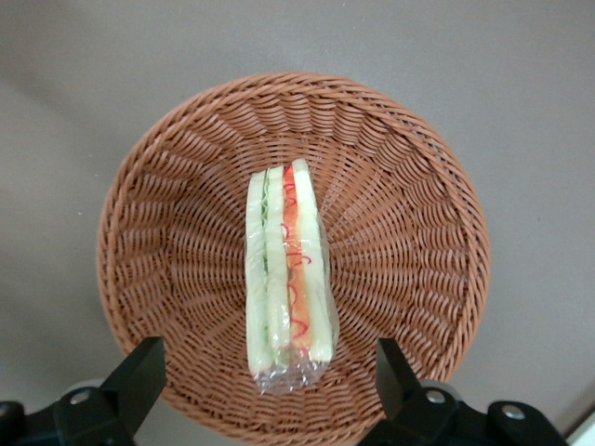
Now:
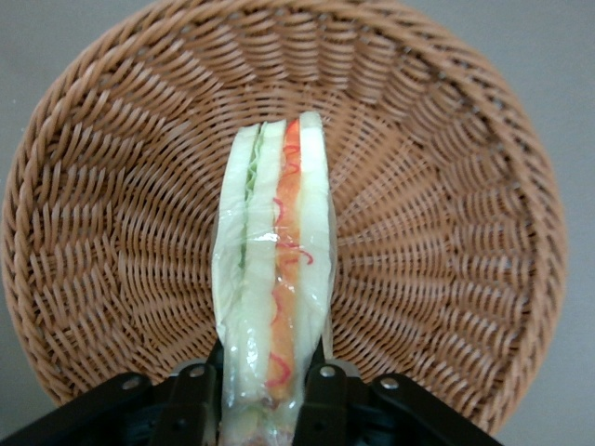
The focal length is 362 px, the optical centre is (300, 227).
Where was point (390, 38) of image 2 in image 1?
[358, 108]
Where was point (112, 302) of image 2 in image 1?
[168, 299]
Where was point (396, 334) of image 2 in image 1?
[380, 311]
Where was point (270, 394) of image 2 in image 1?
[292, 342]
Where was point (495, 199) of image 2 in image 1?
[440, 210]
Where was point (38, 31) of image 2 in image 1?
[107, 104]
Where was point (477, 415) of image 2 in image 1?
[437, 364]
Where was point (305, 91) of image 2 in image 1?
[302, 138]
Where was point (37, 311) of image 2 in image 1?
[122, 306]
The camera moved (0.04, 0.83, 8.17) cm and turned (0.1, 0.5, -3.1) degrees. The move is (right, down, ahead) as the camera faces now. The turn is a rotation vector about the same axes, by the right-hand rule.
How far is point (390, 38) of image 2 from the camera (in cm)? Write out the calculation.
Same point in image 1: (358, 108)
Lens distortion: small
With the camera's turn undone = (358, 108) rotated by (-0.1, -0.5, 3.1) degrees = (361, 112)
Parallax in y = 112 - 38 = 74 px
Pixels from centre = 112 - 227 = -115 px
Depth = (focal length * move down - pixels from centre * move ahead) / parallax = (362 * 0.83 - (-115) * 8.17) / 74 = (300.46 - (-939.55)) / 74 = 1240.01 / 74 = 16.8 cm
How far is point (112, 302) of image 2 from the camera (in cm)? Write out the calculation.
Same point in image 1: (168, 299)
Lens distortion: small
With the camera's turn undone = (168, 299) rotated by (-0.1, -0.5, 3.1) degrees = (161, 293)
Parallax in x = 161 - 112 = 49 px
Pixels from centre = 161 - 300 = -139 px
Depth = (focal length * move right - pixels from centre * move ahead) / parallax = (362 * 0.04 - (-139) * 8.17) / 49 = (14.48 - (-1135.63)) / 49 = 1150.11 / 49 = 23.5 cm
